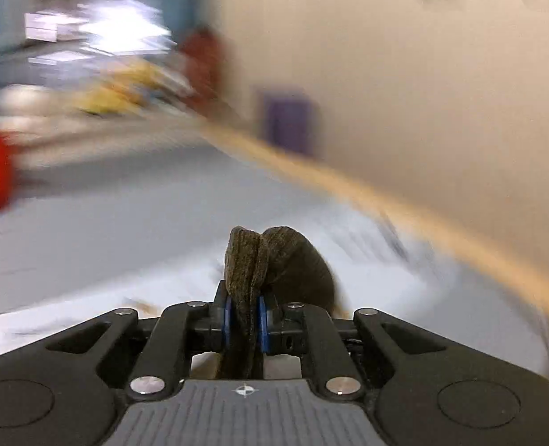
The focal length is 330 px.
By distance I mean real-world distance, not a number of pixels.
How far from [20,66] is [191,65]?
1198 millimetres

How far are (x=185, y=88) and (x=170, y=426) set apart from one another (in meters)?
1.677

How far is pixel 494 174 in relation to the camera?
0.838m

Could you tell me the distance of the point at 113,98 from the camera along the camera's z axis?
1.390 metres

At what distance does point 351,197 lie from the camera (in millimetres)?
827

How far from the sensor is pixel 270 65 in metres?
1.502

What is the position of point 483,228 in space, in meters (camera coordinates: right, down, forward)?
(0.671, 0.023, 0.910)

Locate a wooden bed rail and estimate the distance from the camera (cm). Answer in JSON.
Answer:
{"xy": [405, 206], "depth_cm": 73.8}

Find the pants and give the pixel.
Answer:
[263, 264]

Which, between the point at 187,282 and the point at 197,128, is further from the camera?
the point at 197,128

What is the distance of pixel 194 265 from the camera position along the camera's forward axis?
58.4cm

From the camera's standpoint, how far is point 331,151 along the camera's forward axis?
1.408 meters

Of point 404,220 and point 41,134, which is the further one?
point 41,134

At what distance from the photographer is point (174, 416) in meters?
0.049

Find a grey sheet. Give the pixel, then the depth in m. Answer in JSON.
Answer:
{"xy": [94, 237], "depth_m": 0.649}

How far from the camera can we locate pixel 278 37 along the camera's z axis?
1.442 meters

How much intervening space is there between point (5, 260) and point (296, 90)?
135.1 centimetres

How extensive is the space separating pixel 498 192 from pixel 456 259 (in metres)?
0.446

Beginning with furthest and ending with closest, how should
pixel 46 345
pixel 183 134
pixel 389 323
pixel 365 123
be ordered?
pixel 183 134 > pixel 365 123 > pixel 389 323 > pixel 46 345

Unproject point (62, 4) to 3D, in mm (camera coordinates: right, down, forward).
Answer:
(-1373, -1452, 1501)
